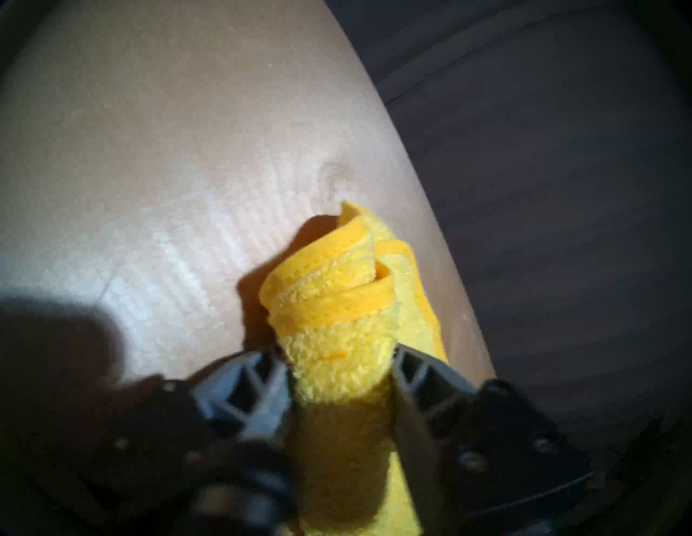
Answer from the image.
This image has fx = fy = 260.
**Question:** What is the depth value of the point at (517, 98)? Roughly is fine.
**Answer:** 611 millimetres

**Question:** How much distance lies between the point at (517, 98) and the point at (452, 204), point to point? Roughly is fine.
**Answer:** 352 millimetres

**Question:** Camera-wise, the point at (596, 217) or the point at (144, 57), which is closer?
**Answer:** The point at (144, 57)

